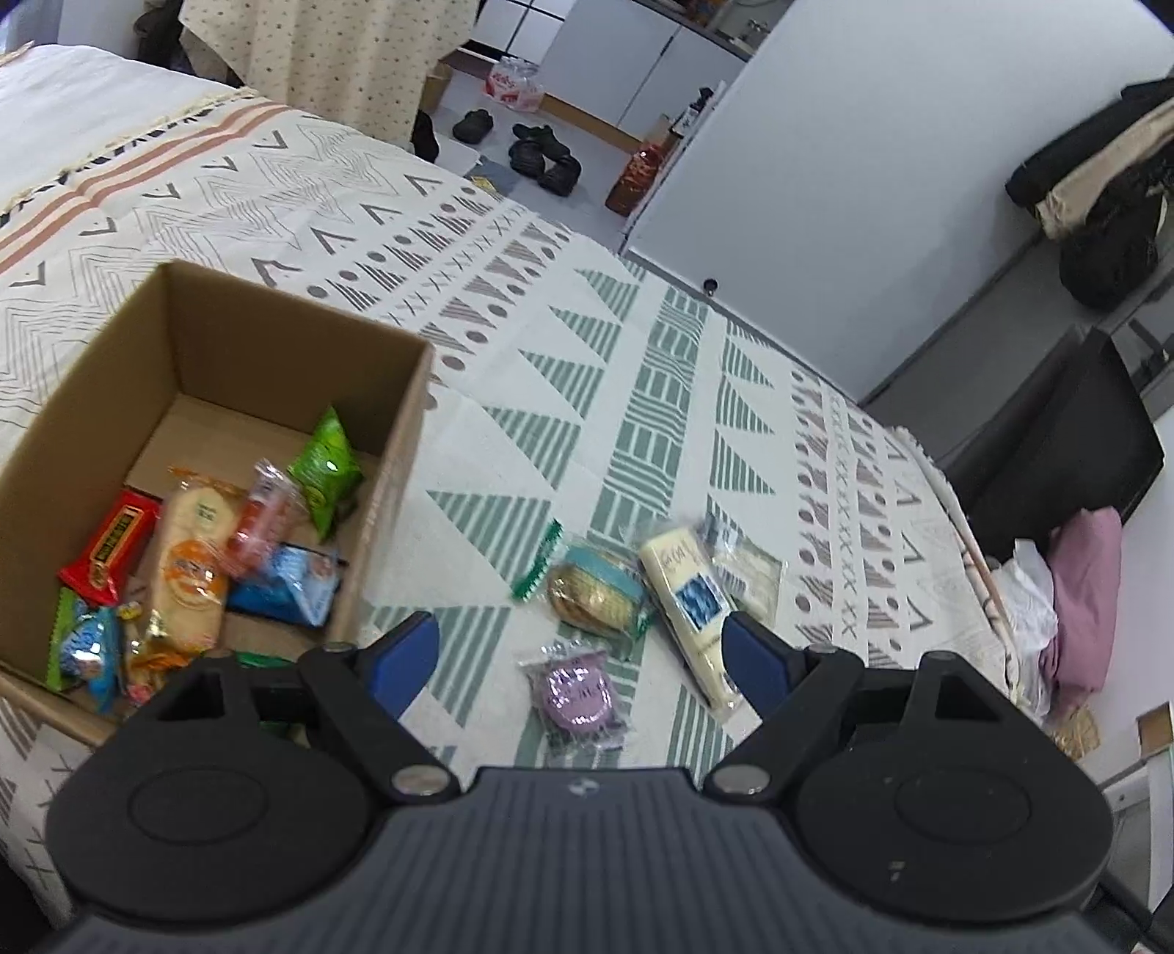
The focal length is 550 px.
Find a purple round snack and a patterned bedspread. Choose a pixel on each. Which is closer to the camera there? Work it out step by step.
Purple round snack: pixel (572, 690), depth ≈ 25.7 cm
Patterned bedspread: pixel (593, 398), depth ≈ 42.4 cm
Depths: 25.7 < 42.4
Closer: purple round snack
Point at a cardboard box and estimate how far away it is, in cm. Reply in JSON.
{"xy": [213, 372], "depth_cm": 23.6}
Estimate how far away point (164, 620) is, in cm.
16.3
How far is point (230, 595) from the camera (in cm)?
20.1
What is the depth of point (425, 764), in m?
0.063
